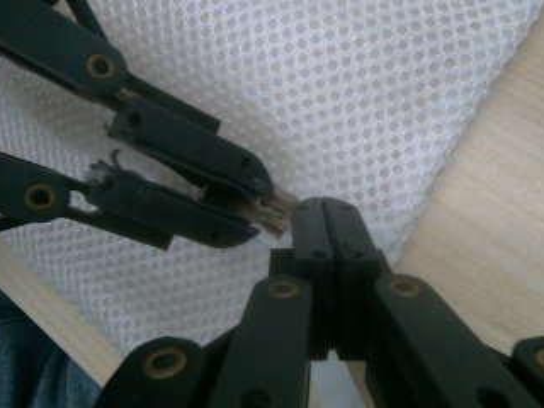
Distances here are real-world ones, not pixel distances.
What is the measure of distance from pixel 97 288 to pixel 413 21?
13.2cm

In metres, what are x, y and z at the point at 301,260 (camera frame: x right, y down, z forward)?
(0.005, 0.010, 0.066)

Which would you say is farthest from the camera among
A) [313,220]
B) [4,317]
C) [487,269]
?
[4,317]

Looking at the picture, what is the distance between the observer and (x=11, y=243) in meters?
0.14

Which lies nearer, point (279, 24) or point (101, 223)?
point (101, 223)

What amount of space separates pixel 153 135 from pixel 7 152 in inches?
3.61

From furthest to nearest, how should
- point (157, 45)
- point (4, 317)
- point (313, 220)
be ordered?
point (4, 317)
point (157, 45)
point (313, 220)

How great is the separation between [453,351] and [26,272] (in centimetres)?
14.8

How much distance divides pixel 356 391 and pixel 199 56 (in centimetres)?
11.2

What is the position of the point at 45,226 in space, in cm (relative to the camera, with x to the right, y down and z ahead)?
(-8.1, 0.8, 13.5)

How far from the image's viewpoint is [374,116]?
0.11 meters

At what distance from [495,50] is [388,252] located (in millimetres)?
65

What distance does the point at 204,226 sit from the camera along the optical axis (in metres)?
0.09

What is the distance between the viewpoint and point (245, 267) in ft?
0.37

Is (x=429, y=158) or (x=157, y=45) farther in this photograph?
(x=157, y=45)

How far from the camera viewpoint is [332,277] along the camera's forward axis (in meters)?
0.07

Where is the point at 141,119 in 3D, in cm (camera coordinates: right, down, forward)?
(-2.9, -1.9, 8.4)

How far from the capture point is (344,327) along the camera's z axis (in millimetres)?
68

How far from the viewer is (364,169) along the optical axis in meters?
0.11

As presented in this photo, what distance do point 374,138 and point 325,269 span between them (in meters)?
0.06

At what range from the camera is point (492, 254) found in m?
0.10

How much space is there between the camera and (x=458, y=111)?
102 millimetres

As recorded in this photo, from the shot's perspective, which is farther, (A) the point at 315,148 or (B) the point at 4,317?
(B) the point at 4,317
